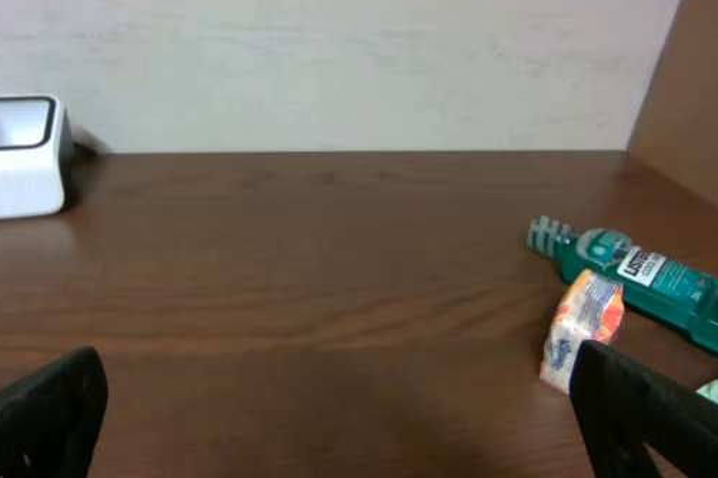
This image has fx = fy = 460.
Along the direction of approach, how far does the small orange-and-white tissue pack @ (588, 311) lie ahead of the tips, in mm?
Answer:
176 millimeters
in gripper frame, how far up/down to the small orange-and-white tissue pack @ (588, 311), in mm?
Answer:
down 107 millimeters
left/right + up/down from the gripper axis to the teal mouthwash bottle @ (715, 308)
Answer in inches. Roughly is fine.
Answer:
right 11 inches; down 5 inches
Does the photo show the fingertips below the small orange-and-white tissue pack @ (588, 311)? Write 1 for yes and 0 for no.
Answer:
1
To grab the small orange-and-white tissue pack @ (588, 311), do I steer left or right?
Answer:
right
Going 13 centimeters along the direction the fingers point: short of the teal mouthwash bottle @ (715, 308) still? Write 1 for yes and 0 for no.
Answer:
1
